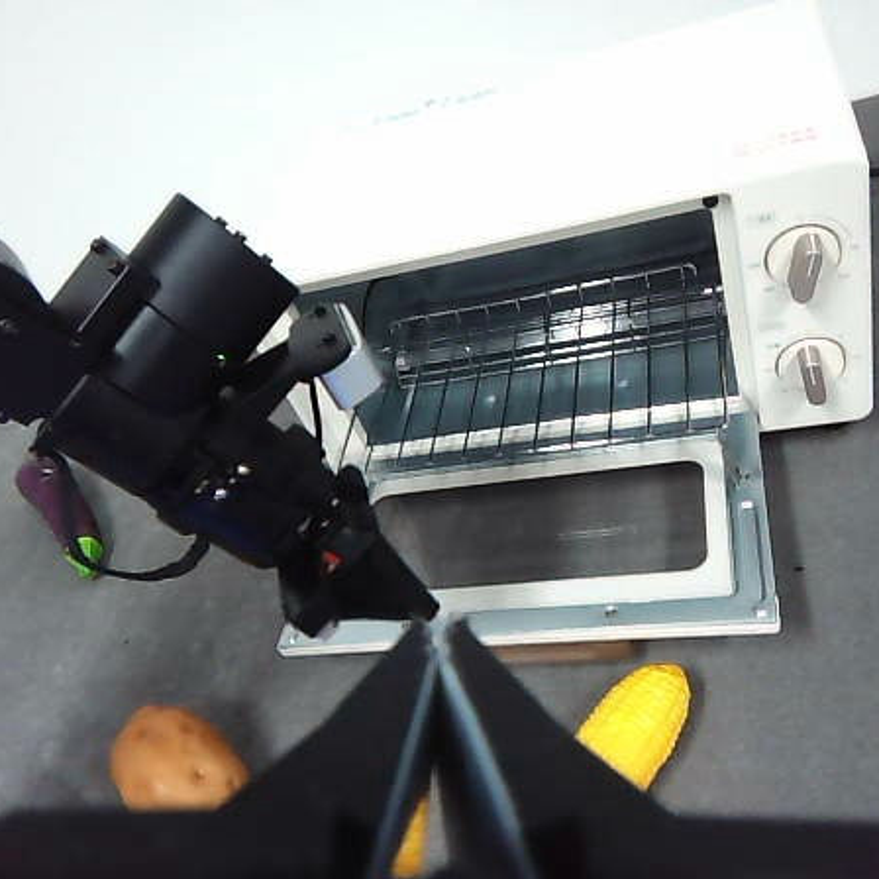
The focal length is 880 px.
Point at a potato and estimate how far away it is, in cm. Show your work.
Position in the image: (179, 762)
Edges: (108, 758), (240, 758)
Span in the image = 240 − 108 = 132 px
Physical span ≈ 7.8 cm
Distance from the camera = focal length × physical span ÷ span in the image = 880 × 7.8 ÷ 132 = 52.0 cm
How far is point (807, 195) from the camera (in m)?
0.434
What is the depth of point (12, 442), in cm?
90.2
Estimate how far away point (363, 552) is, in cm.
40.2
